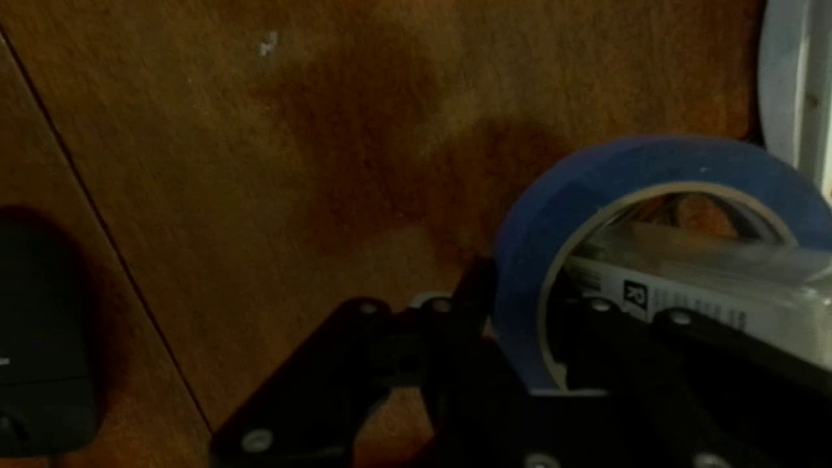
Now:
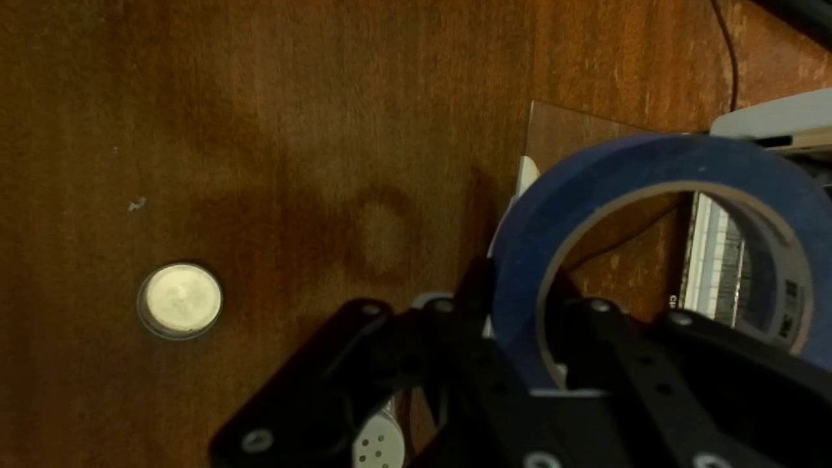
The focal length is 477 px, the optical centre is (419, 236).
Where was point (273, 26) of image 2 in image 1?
out of view
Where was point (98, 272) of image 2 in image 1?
[256, 150]
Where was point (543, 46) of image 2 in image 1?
out of view
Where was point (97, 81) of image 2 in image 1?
out of view
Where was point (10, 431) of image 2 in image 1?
[235, 350]
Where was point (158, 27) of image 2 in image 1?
out of view
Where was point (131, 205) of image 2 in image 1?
[262, 48]
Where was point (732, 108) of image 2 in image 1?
out of view
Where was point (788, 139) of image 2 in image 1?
out of view
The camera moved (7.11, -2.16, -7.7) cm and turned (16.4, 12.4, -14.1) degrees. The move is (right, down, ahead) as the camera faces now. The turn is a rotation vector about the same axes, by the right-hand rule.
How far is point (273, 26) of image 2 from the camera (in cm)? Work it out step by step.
In image 1: out of view, so can't triangulate
Estimated depth ≈ 28.7 cm
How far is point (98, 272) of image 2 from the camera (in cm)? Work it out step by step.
In image 1: (256, 150)
Lens distortion: small
Corrected for the turn = (256, 150) rotated by (-16.4, -12.4, 14.1) degrees = (147, 232)
Disparity in x = 147 − 98 = 49 px
Pixels from centre = 147 − 419 = -272 px
Depth = (focal length × move right − pixels from centre × move ahead) / disparity = (477 × 7.11 − (-272) × (-7.7)) / 49 = (3391.47 − 2094.4) / 49 = 1297.07 / 49 = 26.5 cm
